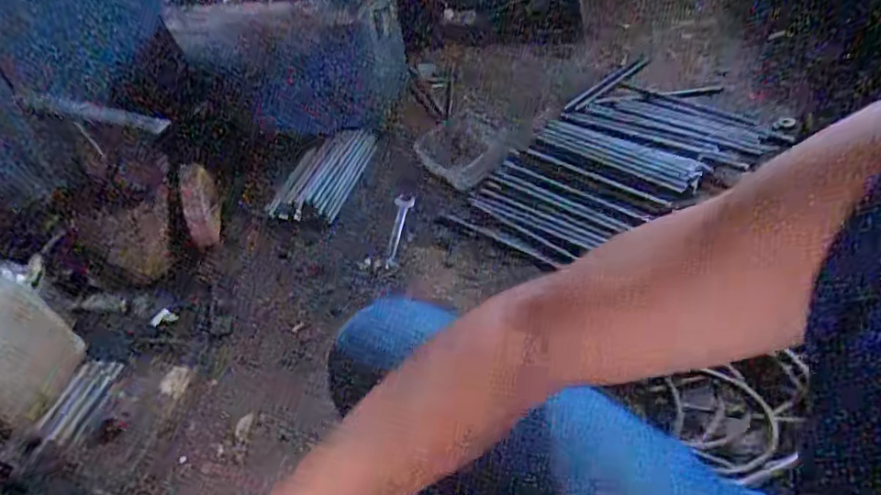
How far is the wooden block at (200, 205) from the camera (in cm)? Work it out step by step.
Edges: (193, 162), (208, 247)
Real span ≈ 17.2 cm
Span in pixels = √((208 - 193)² + (247 - 162)²) = 86 px
Focal length ≈ 580 px
Depth = focal length × real span / span in pixels = 580 × 17.2 / 86 = 116.0 cm
